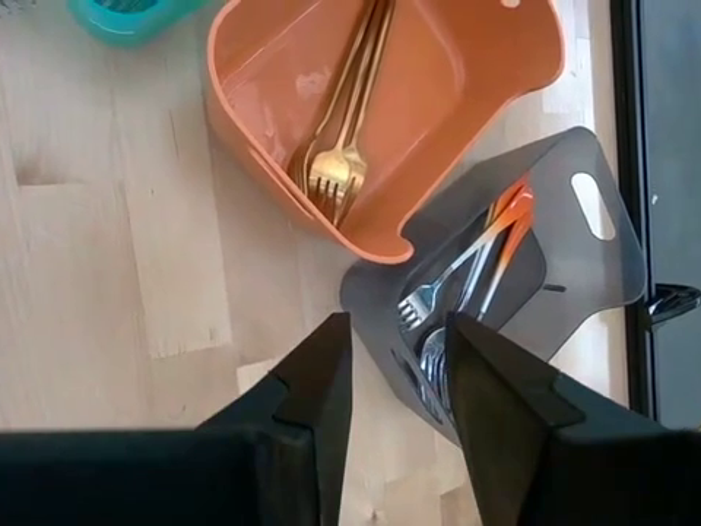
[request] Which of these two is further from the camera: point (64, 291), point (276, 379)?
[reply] point (64, 291)
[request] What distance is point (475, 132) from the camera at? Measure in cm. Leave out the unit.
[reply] 30.0
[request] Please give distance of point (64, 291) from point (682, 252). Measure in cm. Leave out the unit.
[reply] 239.1
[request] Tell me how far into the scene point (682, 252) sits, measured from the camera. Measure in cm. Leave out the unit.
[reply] 202.3
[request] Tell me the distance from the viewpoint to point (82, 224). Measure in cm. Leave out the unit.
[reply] 24.6
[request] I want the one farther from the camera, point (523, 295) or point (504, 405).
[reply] point (523, 295)
